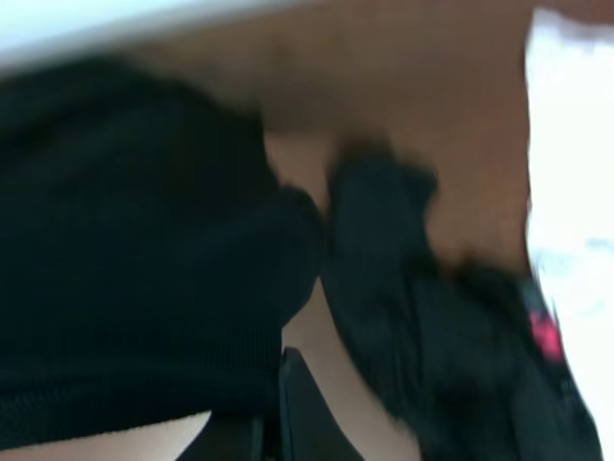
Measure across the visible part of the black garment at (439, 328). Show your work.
True size ≈ 17.4 cm
Edge pixels: (360, 370), (520, 287)
Size in pixels = √((520 − 360)² + (370 − 287)²) = 180 px
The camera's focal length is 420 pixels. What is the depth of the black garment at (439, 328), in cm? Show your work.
Depth = focal length × true size ÷ size in pixels = 420 × 17.4 ÷ 180 = 40.6 cm
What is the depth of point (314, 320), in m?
0.43
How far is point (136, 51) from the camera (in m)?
0.51
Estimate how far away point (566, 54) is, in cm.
43.8
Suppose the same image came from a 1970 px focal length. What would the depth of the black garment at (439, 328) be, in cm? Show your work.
Depth = focal length × true size ÷ size in pixels = 1970 × 17.4 ÷ 180 = 190.4 cm
